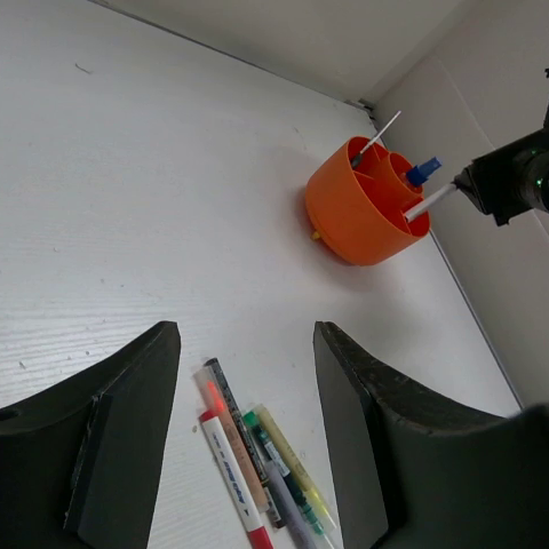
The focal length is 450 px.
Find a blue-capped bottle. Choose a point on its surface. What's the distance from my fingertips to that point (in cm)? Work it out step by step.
Where the fingertips would meet: at (245, 329), depth ≈ 14.9 cm
Blue-capped bottle: at (420, 173), depth ≈ 50.7 cm
Forward = object depth − fingertip depth = 50.7 − 14.9 = 35.8 cm
Right of the fingertips ≈ 18.5 cm
Down from the fingertips ≈ -13.9 cm
Total distance = √(forward² + right² + down²) = √(35.8² + 18.5² + (-13.9)²) = 42.6 cm
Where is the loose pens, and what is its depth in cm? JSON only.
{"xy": [257, 469], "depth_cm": 35.1}
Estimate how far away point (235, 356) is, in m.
0.399
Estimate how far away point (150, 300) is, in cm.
37.3
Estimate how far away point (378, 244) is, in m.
0.520
